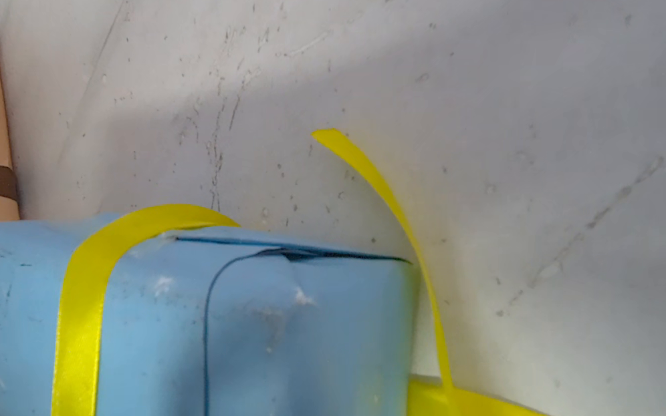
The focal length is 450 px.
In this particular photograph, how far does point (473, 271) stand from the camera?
0.149 metres

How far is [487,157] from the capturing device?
147 mm

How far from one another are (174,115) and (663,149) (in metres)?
0.176

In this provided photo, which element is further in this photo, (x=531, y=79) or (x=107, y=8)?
(x=107, y=8)

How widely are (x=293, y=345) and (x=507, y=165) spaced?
89mm

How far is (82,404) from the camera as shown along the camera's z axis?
0.112 metres

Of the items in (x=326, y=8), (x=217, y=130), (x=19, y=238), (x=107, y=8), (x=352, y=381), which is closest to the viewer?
(x=352, y=381)

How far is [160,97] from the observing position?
0.691ft

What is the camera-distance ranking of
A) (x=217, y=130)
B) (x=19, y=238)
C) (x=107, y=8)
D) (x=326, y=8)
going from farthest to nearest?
(x=107, y=8)
(x=217, y=130)
(x=326, y=8)
(x=19, y=238)

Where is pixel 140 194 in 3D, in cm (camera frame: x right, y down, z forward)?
(-9.9, -0.7, 21.7)

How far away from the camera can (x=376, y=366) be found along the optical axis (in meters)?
0.124

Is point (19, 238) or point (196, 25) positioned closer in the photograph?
point (19, 238)

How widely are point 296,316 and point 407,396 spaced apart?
0.083 metres

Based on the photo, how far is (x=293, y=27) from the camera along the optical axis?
177 mm

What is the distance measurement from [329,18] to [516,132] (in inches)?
2.93

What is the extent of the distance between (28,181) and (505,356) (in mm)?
288

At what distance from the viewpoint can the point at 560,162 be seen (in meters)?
0.139

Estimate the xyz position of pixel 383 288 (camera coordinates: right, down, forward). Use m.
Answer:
(0.013, 0.021, 0.127)

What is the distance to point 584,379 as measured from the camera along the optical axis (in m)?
0.136

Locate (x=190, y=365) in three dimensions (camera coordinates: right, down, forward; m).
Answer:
(-0.032, 0.033, 0.094)

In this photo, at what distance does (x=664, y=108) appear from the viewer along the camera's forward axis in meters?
0.129

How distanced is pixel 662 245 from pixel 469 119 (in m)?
0.057

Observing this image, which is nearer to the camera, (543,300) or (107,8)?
(543,300)
